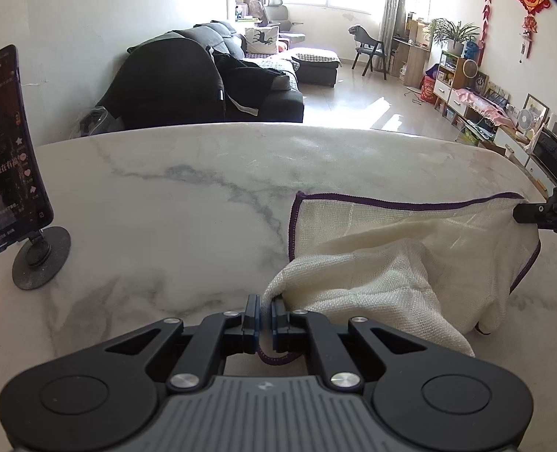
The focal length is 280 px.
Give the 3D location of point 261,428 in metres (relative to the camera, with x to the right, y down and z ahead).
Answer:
(-0.003, 0.038, 0.041)

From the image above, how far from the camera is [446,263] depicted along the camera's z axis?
0.566ft

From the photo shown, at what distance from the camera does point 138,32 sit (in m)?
1.01

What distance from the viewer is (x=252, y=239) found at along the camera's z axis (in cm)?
23.2

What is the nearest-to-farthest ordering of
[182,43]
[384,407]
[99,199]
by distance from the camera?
[384,407], [99,199], [182,43]

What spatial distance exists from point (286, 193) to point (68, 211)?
0.830 ft

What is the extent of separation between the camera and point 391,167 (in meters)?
0.33

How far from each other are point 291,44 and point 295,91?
3.15 m

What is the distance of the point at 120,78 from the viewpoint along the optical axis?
0.80 metres

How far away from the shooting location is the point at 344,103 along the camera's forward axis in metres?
2.57

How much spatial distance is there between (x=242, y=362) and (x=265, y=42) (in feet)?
10.46

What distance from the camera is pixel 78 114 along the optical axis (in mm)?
729

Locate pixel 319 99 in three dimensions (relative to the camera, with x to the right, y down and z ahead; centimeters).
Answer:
(43.7, -130.4, 259.2)

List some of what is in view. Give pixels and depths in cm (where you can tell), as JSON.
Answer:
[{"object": "round black stand", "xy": [40, 258], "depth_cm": 19.4}, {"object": "phone", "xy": [7, 144]}, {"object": "cream towel", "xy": [394, 261]}, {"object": "white marble worktop", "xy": [184, 187], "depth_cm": 28.0}]

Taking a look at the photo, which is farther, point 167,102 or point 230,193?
point 167,102

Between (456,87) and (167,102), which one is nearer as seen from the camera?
(167,102)

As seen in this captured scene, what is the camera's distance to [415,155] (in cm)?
35.6

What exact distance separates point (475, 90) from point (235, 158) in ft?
10.89
